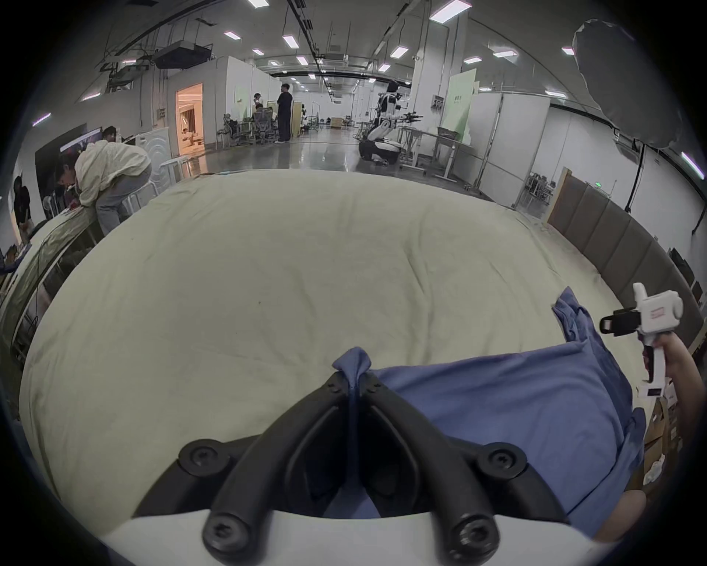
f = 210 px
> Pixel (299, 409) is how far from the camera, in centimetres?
7.4cm or so.
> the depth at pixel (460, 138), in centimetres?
Looks like 258.8cm.
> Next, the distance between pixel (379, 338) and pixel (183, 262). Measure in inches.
Around 13.1in, point to point.
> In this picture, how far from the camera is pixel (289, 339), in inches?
Looks like 8.2in.
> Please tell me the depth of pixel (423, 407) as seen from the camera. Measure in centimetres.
Roughly 13.5cm.
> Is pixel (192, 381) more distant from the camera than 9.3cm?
yes
